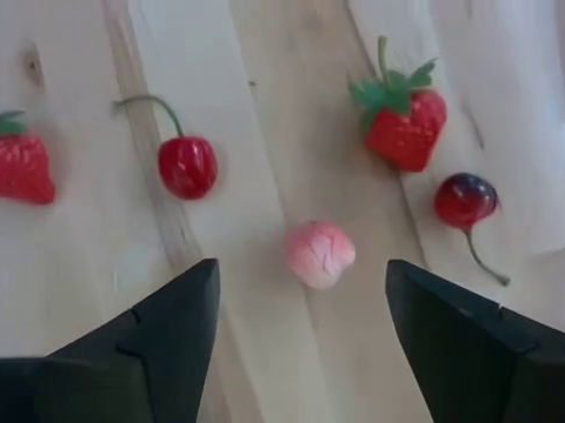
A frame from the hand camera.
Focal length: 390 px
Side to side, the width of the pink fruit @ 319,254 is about 2.5 cm.
